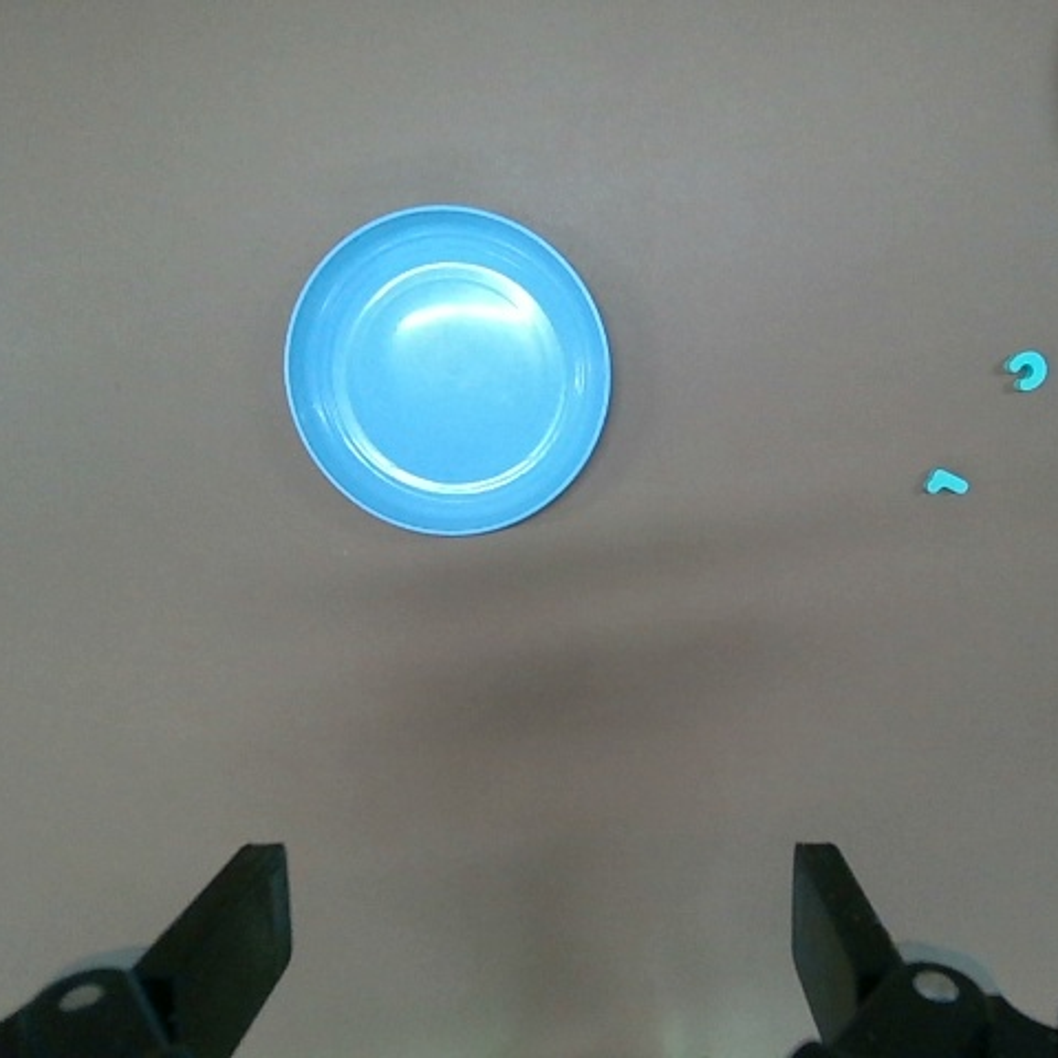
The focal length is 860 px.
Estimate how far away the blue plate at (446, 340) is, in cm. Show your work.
Actual size: about 19.8 cm
Opposite edges: (448, 208), (448, 534)
Size in pixels = 534 - 208 = 326 px
Depth = focal length * actual size / size in pixels = 860 * 19.8 / 326 = 52.2 cm
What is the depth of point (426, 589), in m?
0.569
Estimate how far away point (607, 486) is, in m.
0.559
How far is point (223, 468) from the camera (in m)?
0.549
